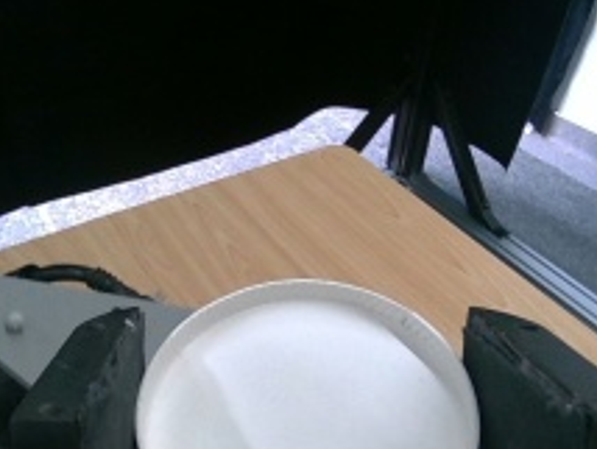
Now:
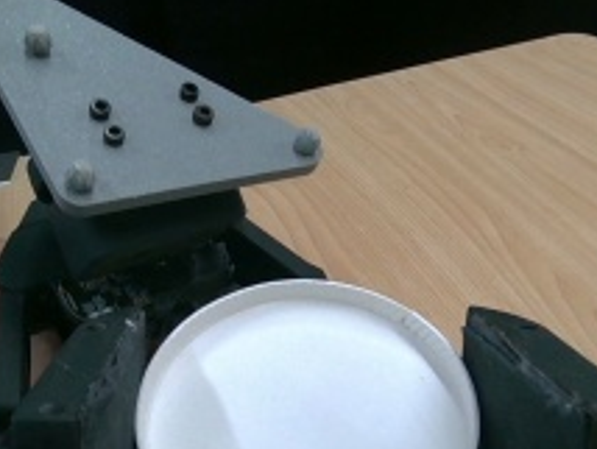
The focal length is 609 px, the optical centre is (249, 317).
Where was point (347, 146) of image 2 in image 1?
[133, 284]
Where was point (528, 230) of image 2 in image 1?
hidden
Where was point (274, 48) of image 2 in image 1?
[106, 90]
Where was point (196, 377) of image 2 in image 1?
moved
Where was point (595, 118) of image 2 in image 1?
[339, 247]
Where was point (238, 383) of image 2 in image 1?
moved
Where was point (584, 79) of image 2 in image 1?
[337, 201]
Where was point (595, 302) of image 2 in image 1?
out of view
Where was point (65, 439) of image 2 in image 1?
on the gripper
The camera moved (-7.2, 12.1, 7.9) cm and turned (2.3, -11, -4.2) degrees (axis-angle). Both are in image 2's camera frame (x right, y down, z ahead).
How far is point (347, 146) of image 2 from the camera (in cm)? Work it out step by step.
Match in image 1: (133, 284)
Lens distortion: small
With the camera's turn undone = (133, 284) rotated by (-2.3, 11, 4.2) degrees = (253, 305)
Disparity in y = 305 - 146 = 159 px
Pixels from centre = 305 - 317 = -12 px
Depth = (focal length × move down - pixels from centre × move ahead) / disparity = (609 × 12.1 - (-12) × 7.9) / 159 = (7368.9 - (-94.8)) / 159 = 7463.7 / 159 = 46.9 cm
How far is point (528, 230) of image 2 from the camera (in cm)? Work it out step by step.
Match in image 1: hidden, so can't triangulate
Depth by eye ≈ 37.0 cm
